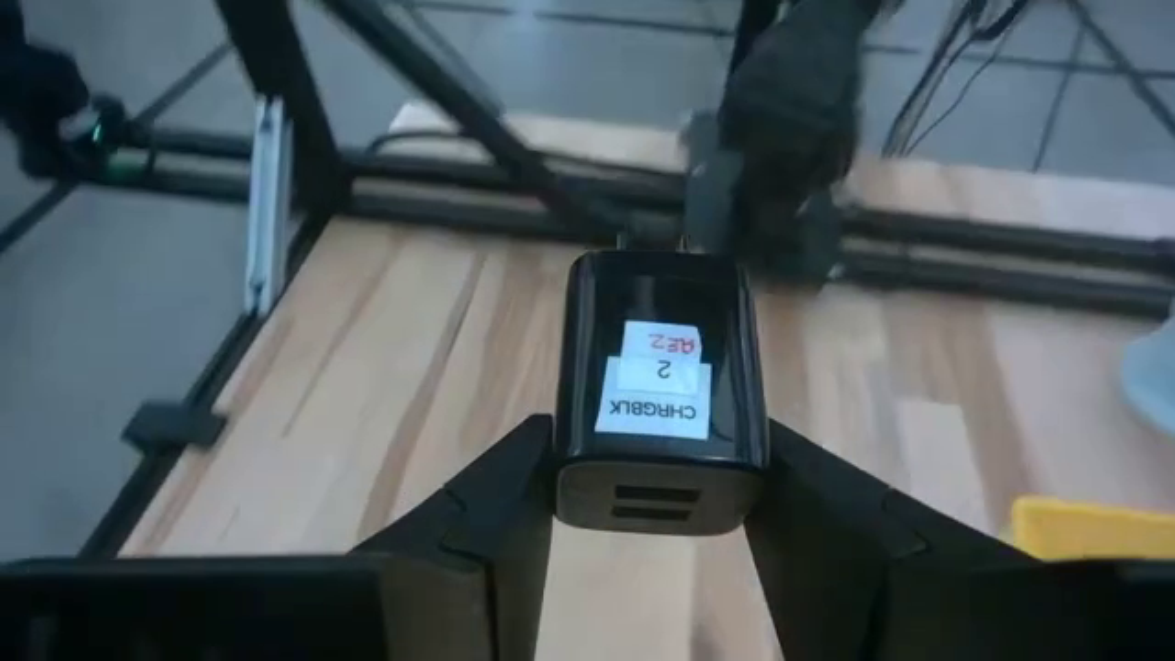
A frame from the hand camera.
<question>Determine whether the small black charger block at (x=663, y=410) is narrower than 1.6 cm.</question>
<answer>No</answer>
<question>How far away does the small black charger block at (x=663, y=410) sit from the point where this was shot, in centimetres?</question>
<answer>~8.3 cm</answer>
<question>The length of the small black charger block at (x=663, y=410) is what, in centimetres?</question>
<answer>~4.6 cm</answer>
